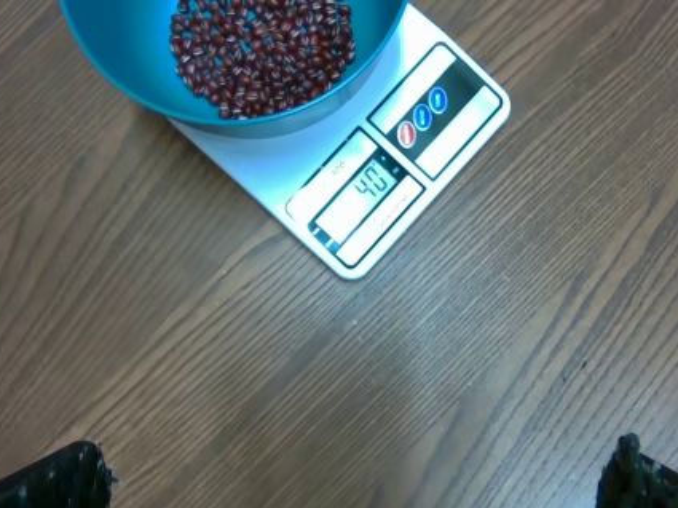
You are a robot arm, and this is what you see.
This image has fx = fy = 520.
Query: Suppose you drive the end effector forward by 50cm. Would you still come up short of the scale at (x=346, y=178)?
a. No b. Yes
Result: a. No
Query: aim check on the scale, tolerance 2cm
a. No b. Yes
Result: b. Yes
